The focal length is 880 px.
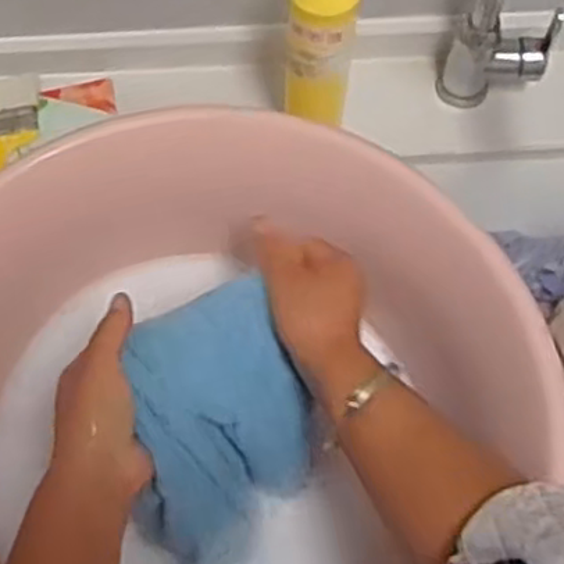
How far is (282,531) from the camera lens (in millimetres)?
637

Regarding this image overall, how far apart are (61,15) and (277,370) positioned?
18.70 inches

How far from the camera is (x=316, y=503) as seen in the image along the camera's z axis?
2.105 ft

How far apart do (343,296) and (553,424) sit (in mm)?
146

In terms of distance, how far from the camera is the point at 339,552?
64.0 centimetres

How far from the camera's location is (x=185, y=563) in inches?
23.95

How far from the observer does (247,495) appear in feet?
2.035

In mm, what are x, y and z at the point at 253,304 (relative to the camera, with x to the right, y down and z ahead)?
(-20, 15, 598)

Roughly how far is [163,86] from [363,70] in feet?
0.650

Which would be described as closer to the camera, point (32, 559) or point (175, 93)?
point (32, 559)

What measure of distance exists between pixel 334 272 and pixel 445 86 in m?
0.336

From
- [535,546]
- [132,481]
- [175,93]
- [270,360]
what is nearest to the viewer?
[535,546]

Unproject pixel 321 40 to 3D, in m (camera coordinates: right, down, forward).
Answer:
(0.030, -0.188, 0.687)

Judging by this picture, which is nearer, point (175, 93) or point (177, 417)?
point (177, 417)

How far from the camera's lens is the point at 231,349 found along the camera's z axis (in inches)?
22.80

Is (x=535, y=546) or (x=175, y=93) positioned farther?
(x=175, y=93)

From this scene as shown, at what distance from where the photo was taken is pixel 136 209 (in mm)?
656

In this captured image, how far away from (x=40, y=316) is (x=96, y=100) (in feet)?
0.975

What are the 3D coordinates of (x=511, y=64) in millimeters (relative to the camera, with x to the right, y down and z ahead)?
(205, -197, 816)

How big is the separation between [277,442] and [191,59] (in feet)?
1.397

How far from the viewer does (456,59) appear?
827mm

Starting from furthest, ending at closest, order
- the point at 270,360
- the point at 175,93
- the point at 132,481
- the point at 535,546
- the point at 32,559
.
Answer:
the point at 175,93
the point at 270,360
the point at 132,481
the point at 32,559
the point at 535,546

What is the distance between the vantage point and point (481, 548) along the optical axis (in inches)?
16.38
